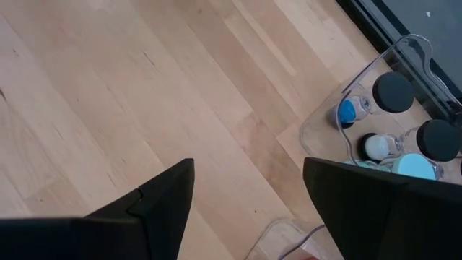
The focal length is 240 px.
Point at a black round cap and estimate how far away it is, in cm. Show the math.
Pixel: (392, 89)
Edge pixels: (393, 72), (393, 113)
Span in pixels = 113 - 72 = 41 px
Physical span ≈ 4.7 cm
Depth = focal length * physical span / span in pixels = 240 * 4.7 / 41 = 27.5 cm
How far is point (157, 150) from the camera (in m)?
0.296
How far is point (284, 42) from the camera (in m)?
0.361
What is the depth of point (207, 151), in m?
0.307
